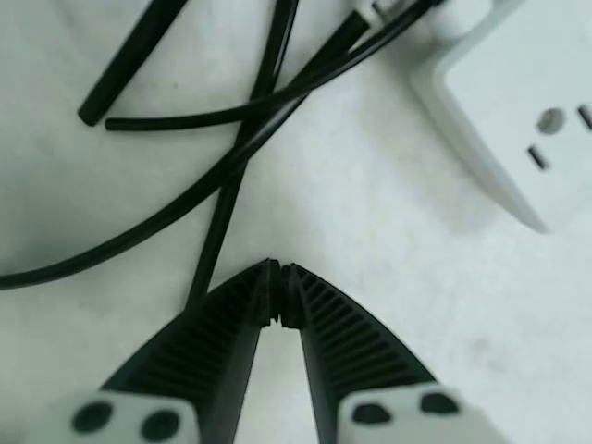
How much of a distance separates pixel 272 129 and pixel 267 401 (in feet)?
0.320

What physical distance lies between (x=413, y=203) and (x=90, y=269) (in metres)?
0.102

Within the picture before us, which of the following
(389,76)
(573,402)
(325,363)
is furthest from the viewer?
(573,402)

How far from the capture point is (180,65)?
0.111 metres

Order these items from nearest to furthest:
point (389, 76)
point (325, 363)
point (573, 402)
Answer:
1. point (325, 363)
2. point (389, 76)
3. point (573, 402)

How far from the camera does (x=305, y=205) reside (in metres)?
0.124

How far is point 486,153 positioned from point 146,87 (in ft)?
0.286

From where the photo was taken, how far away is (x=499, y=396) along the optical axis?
14.7cm

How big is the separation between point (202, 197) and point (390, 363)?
0.066 m

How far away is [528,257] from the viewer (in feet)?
0.425

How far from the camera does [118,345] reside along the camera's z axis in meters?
0.141

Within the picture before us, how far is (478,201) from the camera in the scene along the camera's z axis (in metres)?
0.124

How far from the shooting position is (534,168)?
9.6cm

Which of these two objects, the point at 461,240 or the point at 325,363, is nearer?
the point at 325,363

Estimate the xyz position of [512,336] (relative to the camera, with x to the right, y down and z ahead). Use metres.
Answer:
(0.073, 0.040, 0.139)

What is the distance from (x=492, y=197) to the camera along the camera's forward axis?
0.123 meters

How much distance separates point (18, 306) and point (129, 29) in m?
0.095

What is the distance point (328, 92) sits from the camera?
11.3 centimetres

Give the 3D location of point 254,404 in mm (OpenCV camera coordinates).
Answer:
(-13, 68, 151)

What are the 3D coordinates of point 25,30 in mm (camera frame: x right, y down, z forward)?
(-69, -48, 109)

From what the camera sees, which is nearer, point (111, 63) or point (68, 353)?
point (111, 63)

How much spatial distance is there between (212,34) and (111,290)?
84 millimetres

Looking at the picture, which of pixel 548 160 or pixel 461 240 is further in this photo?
pixel 461 240
